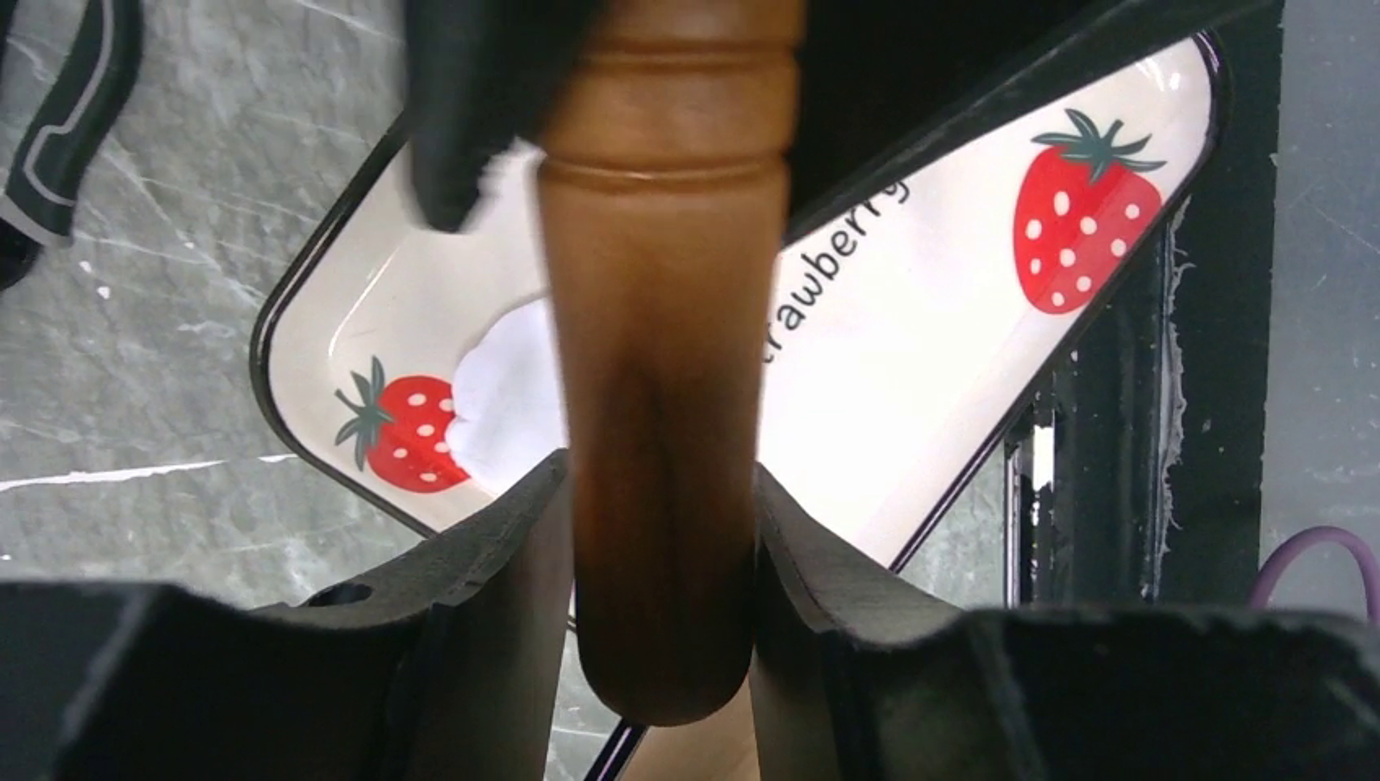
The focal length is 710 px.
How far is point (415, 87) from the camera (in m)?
0.067
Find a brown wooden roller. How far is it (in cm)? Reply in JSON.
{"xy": [672, 121], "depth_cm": 6.5}
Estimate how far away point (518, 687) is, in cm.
9.2
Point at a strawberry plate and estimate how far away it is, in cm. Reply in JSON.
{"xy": [941, 288], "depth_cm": 30.0}
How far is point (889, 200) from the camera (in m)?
0.292
